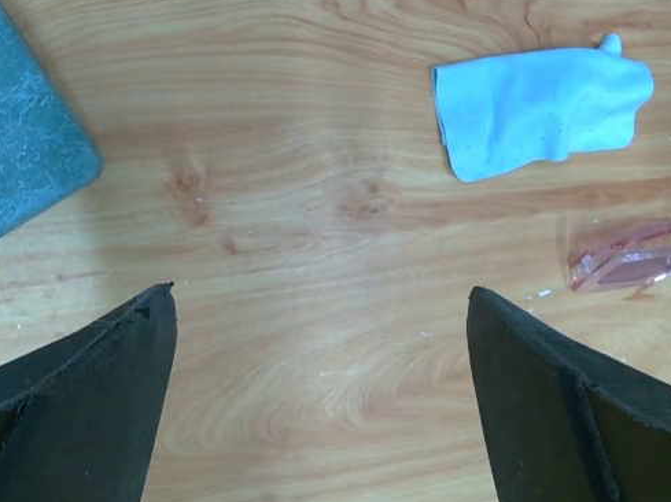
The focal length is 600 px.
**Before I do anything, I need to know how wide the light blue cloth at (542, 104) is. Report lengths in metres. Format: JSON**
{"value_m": 0.060}

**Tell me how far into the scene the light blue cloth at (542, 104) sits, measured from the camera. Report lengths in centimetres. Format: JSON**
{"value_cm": 31.7}

